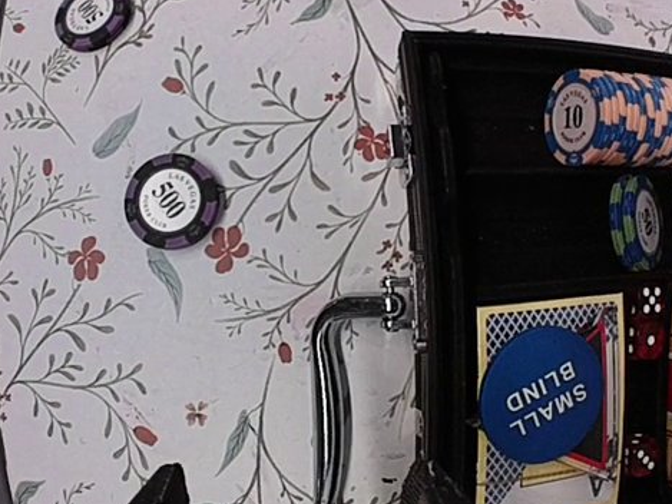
Guess how far pixel (7, 168) is from the lens. Give it in mm. Roughly is fine. Say it as you would aloud.
=> One hundred ninety-four millimetres.
Give the depth of the case handle at (331, 425) relative to the camera. Give it in mm. Roughly is fine. Say it as you would aloud.
=> One hundred eighty-one millimetres.
Depth estimate for pixel (295, 487), please. Give it in mm. Roughly is fine. Say it as you would aloud.
=> One hundred eighty-six millimetres.
which is nearer, pixel (281, 211) or pixel (552, 345)
=> Pixel (552, 345).
